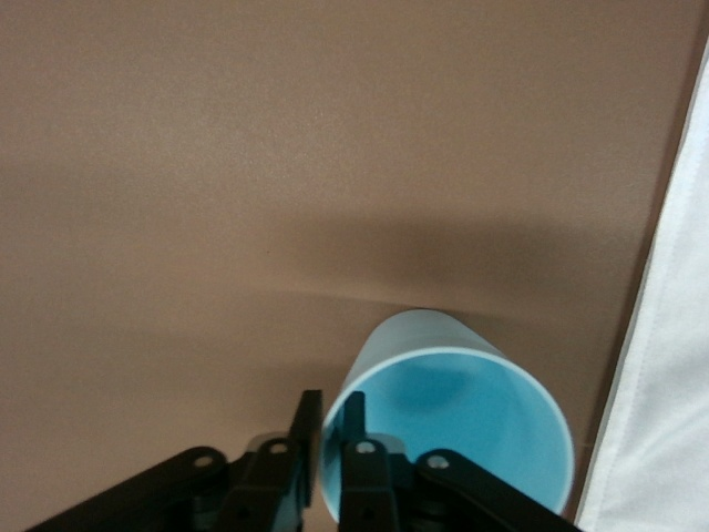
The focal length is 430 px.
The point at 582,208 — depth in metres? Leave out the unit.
0.19
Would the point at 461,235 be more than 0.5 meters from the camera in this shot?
nope
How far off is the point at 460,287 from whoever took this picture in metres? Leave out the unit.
0.20
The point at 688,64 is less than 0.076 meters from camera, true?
nope
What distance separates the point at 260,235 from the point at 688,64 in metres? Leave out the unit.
0.20
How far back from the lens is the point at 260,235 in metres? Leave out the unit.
0.20
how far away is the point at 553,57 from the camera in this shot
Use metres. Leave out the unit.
0.18
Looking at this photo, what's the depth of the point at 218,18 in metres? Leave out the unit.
0.19
